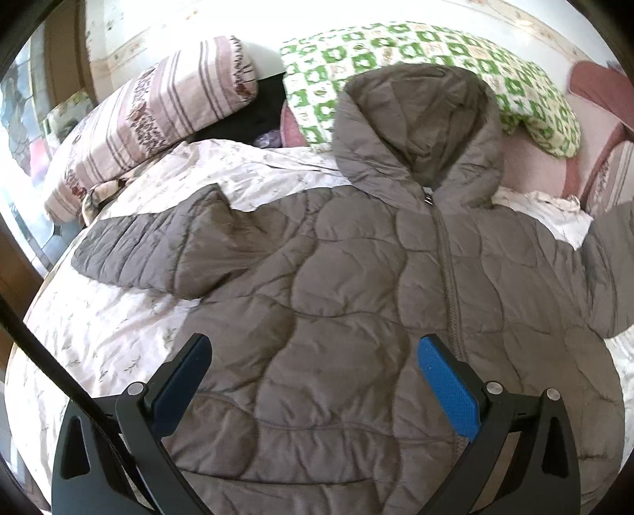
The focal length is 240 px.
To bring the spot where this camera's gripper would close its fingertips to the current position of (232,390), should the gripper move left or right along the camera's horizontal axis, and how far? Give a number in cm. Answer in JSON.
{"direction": "left", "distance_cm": 6.0}

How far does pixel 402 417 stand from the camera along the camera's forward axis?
136 millimetres

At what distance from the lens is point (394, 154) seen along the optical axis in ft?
1.138

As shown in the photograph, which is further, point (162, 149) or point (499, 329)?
point (162, 149)

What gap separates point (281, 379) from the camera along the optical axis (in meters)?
0.160

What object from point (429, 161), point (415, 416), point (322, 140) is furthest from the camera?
point (322, 140)

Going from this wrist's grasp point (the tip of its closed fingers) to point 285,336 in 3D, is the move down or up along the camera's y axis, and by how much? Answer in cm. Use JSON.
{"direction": "down", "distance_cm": 2.2}

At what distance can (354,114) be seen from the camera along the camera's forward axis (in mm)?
297

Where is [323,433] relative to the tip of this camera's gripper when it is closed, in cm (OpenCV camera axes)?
(0.5, 7.6, 0.2)

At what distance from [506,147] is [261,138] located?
562mm

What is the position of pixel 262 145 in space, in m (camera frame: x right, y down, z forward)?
(-0.126, -0.280, 0.511)

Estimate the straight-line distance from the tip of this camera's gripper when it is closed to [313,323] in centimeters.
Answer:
6.8

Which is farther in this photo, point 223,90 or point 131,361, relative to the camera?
point 223,90

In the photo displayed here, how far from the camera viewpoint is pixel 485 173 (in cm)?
29.8

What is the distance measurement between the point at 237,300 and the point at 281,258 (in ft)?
0.214

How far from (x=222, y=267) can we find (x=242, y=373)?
108mm

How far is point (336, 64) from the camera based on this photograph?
33.1cm

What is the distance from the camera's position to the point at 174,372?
2.89 inches

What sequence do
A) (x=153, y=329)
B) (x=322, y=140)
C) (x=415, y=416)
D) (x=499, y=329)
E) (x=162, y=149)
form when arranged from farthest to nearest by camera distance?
(x=162, y=149) > (x=322, y=140) > (x=153, y=329) > (x=499, y=329) > (x=415, y=416)

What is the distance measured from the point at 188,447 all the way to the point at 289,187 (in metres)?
0.405

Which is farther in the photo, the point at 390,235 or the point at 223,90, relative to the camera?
the point at 223,90

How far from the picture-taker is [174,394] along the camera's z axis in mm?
68

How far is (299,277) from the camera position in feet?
0.763

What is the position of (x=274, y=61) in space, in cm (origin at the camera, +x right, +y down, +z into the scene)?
(-12.5, -61.5, 53.6)

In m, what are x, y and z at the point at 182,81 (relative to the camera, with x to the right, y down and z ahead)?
(-0.286, -0.392, 0.350)

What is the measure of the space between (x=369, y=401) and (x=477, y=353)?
0.343 ft

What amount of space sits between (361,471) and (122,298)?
0.325 metres
